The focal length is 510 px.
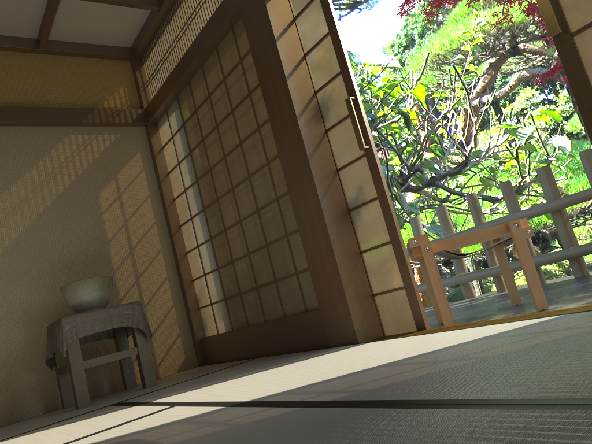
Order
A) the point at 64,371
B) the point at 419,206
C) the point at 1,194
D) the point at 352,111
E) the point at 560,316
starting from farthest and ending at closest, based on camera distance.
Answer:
the point at 419,206 → the point at 1,194 → the point at 64,371 → the point at 352,111 → the point at 560,316

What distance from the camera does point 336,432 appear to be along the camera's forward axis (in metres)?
1.04

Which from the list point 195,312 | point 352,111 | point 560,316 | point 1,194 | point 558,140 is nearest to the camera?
point 560,316

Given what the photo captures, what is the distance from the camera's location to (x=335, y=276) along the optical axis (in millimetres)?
2828

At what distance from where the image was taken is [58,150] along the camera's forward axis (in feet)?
13.9

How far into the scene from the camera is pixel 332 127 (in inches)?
118

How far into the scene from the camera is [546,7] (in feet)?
6.28

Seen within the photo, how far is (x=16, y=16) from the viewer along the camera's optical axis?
13.2ft

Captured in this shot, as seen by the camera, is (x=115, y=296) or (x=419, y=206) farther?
(x=419, y=206)

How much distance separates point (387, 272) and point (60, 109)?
10.2 ft

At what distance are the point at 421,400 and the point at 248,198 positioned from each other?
2641mm

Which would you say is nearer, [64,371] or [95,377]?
[64,371]

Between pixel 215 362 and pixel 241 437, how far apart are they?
3098mm

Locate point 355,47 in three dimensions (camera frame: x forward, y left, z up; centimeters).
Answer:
(921, -108, 313)

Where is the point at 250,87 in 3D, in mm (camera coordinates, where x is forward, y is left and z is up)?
(3455, 310, 910)

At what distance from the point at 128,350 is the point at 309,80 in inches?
84.7

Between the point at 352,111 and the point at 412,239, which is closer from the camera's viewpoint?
the point at 352,111

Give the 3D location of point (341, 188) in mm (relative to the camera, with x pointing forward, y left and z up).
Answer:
(2996, -269, 194)

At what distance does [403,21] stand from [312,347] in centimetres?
735

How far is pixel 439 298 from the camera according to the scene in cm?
304

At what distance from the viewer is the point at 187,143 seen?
14.1 feet

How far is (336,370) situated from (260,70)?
1986mm

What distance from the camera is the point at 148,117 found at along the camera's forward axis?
4658 mm
